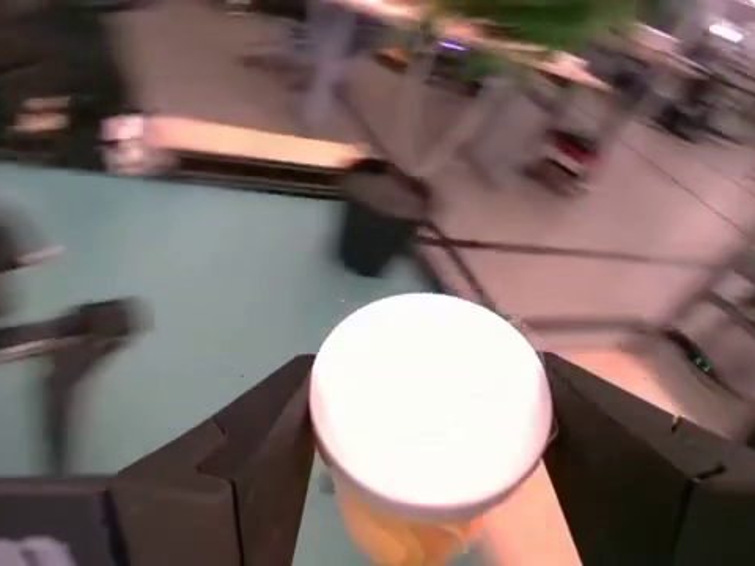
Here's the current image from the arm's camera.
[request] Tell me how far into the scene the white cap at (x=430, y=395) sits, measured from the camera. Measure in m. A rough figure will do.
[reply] approx. 0.09 metres
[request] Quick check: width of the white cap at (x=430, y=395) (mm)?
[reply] approx. 42 millimetres
